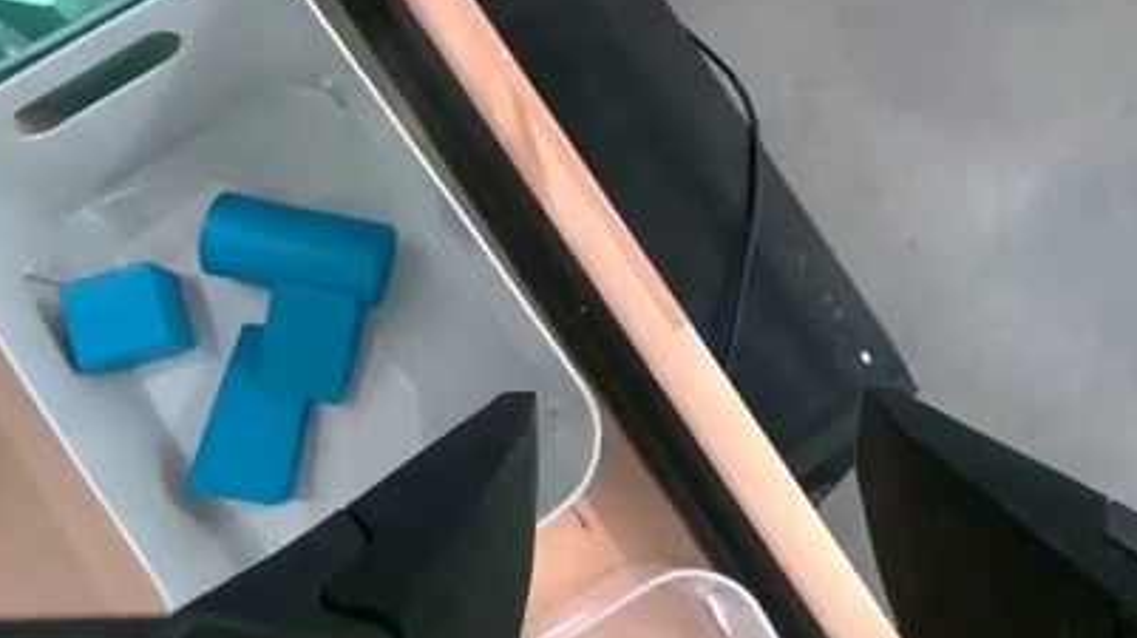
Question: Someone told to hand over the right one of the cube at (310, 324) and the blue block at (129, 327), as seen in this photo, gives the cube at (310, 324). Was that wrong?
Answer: no

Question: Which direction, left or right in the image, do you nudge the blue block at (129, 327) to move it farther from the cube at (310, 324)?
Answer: left

